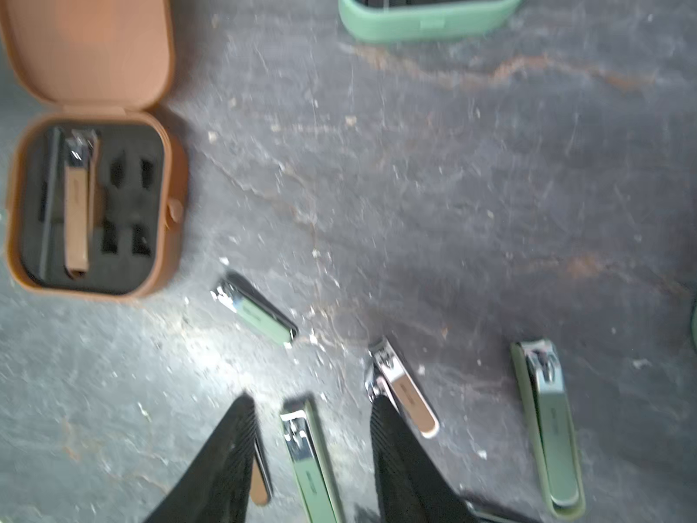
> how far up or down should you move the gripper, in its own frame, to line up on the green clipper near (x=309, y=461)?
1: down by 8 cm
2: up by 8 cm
1: down by 8 cm
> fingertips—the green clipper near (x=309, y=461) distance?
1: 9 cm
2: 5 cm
1: 9 cm
